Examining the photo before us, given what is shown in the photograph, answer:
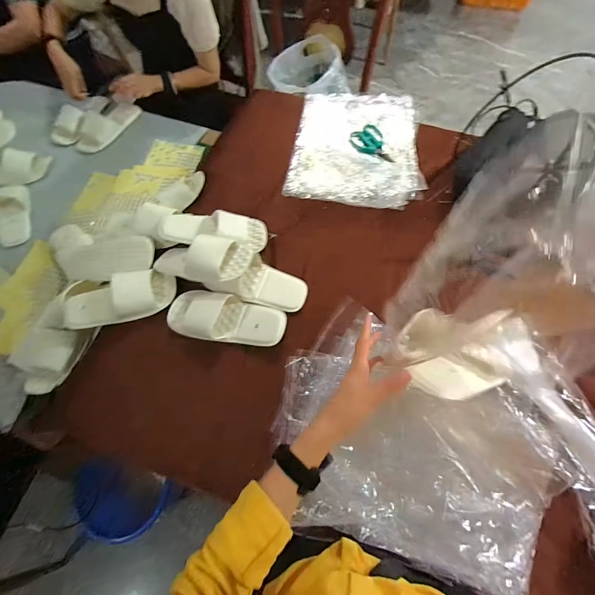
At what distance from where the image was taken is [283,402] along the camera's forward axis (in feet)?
1.878

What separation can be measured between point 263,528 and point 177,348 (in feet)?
1.373

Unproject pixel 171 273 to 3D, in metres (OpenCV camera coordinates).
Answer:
(-0.273, -0.051, 0.688)

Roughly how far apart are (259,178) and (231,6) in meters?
0.858

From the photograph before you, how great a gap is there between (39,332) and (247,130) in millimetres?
700

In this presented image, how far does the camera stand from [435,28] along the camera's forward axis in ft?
6.717

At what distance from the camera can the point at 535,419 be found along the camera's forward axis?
552 mm

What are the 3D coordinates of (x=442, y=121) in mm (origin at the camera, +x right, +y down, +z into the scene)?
(804, -976, 1769)

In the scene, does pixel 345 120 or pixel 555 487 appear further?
pixel 345 120

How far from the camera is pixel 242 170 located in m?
0.819

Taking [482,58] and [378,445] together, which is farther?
[482,58]

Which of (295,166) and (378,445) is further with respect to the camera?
(295,166)

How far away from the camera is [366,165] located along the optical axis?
810 mm

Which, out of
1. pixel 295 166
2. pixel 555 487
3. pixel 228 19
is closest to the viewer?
pixel 555 487

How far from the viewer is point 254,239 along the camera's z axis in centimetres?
71.2

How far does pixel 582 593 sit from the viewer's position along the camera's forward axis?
46.4 cm

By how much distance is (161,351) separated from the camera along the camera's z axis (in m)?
0.676

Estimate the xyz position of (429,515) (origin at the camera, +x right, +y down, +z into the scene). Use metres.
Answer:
(0.196, 0.324, 0.474)

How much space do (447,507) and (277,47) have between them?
1.681 metres

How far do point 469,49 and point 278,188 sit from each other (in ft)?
6.920

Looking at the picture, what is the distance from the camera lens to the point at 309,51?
117.0 cm

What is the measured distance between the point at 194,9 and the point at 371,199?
2.653 feet

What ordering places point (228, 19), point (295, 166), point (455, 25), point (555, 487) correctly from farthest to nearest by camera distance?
1. point (455, 25)
2. point (228, 19)
3. point (295, 166)
4. point (555, 487)
